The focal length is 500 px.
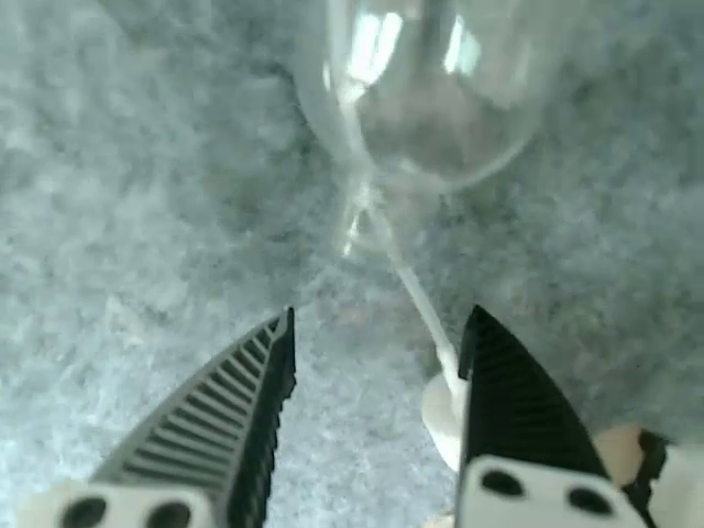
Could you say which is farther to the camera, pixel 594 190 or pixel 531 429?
pixel 594 190

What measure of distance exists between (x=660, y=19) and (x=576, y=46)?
0.018 m

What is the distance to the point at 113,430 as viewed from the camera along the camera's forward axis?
0.144m

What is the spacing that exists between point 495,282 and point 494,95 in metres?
0.046

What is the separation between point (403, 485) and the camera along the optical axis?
160 millimetres

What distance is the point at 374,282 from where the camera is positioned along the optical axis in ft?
0.414

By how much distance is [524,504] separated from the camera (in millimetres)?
71

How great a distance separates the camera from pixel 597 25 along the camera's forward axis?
10.2cm

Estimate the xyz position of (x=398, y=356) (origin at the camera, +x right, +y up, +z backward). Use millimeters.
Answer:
(13, -25, -137)

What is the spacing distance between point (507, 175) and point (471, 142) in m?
0.012

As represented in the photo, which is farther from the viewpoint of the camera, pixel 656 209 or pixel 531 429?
pixel 656 209

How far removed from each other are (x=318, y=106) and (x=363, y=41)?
0.016 metres

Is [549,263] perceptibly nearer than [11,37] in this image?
No

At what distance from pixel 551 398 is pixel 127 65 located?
10.7cm

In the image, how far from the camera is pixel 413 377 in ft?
0.462

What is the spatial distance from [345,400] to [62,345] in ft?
0.253

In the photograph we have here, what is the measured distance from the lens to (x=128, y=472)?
0.081 meters

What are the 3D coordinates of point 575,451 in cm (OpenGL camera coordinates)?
(3.8, -3.1, -8.4)

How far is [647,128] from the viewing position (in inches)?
4.42

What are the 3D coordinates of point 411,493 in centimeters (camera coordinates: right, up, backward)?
(2.0, -7.3, -16.2)

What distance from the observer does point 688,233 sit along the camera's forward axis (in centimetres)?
12.5
